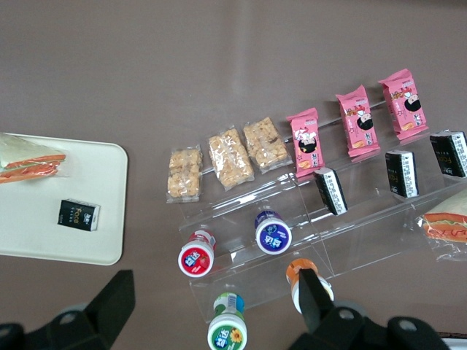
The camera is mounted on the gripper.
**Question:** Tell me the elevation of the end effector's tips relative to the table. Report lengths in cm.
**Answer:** 44.5 centimeters

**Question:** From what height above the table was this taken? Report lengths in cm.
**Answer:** 59.5 centimeters

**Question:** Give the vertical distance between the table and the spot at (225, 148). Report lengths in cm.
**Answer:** 3.2 centimeters

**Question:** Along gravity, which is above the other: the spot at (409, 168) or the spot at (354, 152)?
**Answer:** the spot at (409, 168)

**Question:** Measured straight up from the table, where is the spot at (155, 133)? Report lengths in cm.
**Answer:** 0.0 centimeters

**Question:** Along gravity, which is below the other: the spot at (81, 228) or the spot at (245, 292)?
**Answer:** the spot at (81, 228)

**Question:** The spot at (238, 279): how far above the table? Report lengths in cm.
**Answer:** 14.8 centimeters

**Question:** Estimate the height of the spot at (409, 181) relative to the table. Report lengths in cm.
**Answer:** 13.9 centimeters

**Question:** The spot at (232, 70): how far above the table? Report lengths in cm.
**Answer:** 0.0 centimeters

